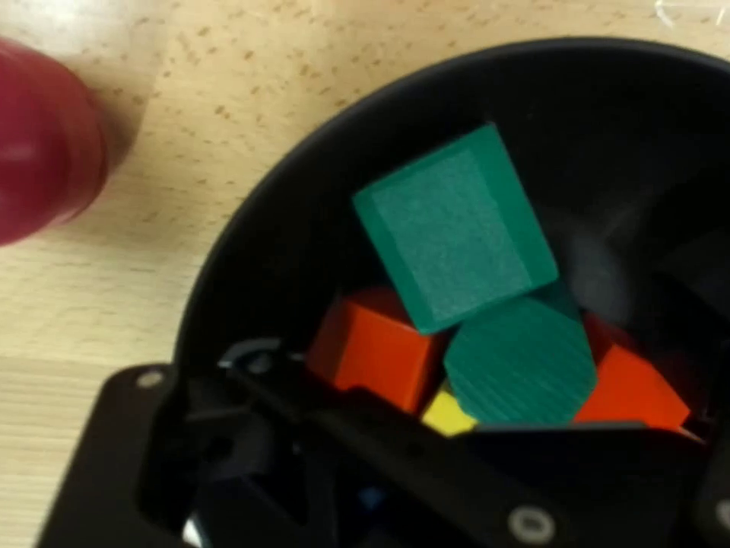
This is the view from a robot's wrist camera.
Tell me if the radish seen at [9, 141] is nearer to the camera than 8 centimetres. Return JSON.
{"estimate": false}
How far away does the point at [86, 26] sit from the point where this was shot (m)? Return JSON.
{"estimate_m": 0.165}
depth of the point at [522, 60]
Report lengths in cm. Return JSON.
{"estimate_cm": 10.6}
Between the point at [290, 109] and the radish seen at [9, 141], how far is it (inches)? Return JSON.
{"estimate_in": 2.8}
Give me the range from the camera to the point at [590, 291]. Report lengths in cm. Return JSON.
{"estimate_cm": 17.9}
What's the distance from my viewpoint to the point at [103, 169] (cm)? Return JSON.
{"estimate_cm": 15.8}
